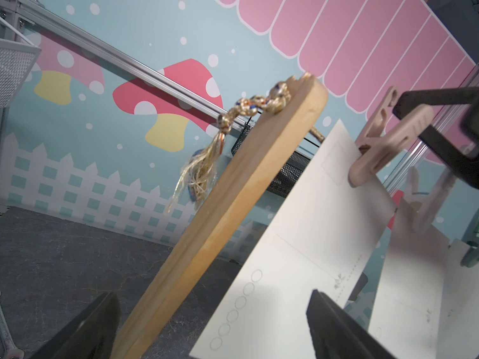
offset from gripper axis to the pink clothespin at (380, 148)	Right: 11 centimetres, up: 5 centimetres
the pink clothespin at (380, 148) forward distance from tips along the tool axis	7 centimetres
